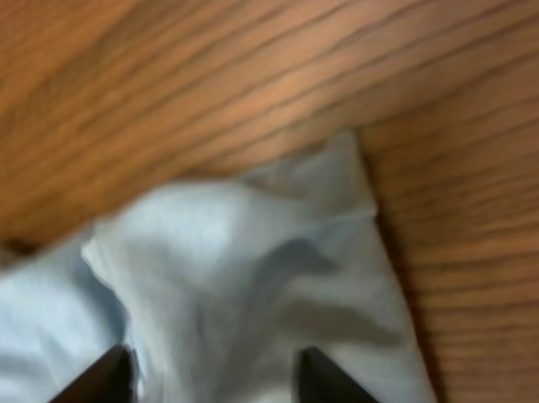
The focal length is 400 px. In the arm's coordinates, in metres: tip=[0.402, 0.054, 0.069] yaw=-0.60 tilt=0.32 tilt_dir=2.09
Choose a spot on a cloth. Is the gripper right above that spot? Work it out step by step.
Cloth: pixel (230, 275)
Where the gripper would land: (266, 258)
Offset right in the image ≈ -0.015 m
Offset up in the image ≈ -0.010 m
Image right, in the arm's axes = (cos(yaw), sin(yaw)) = (cos(-0.60), sin(-0.60)) = (0.825, -0.565)
Image up, in the arm's axes = (-sin(yaw), cos(yaw)) = (0.565, 0.825)
Move = offset right * image right + offset up * image up = -0.015 * (0.825, -0.565) + (-0.010) * (0.565, 0.825) = (-0.018, 0.000) m
New position = tip + move = (0.402, 0.054) + (-0.018, 0.000) = (0.384, 0.054) m
Distance to move = sqrt((-0.018)^2 + 0.000^2) = 0.018 m
Lined up (within 0.02 m)? 0.018 < 0.02, so yes
